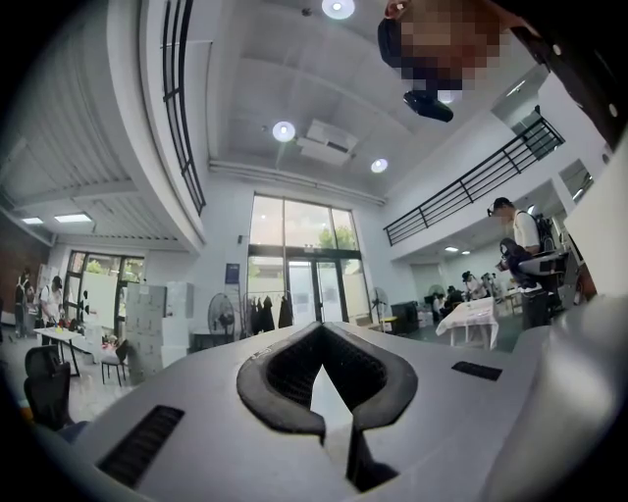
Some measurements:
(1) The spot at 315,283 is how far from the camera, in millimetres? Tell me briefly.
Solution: The spot at 315,283 has a depth from the camera of 3988mm.
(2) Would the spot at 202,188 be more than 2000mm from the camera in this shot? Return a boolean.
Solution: True
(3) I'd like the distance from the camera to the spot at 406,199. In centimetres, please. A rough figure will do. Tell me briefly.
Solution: The estimated depth of the spot at 406,199 from the camera is 473cm.
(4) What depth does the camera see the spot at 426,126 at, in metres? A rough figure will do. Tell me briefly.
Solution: Measured from the camera, the spot at 426,126 is 3.53m away.
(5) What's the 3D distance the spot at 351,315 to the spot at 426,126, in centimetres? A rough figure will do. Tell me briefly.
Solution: As the crow flies, the spot at 351,315 to the spot at 426,126 is 669cm.
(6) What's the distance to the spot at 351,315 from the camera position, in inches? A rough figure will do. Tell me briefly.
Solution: The spot at 351,315 lies at roughly 160in from the camera.
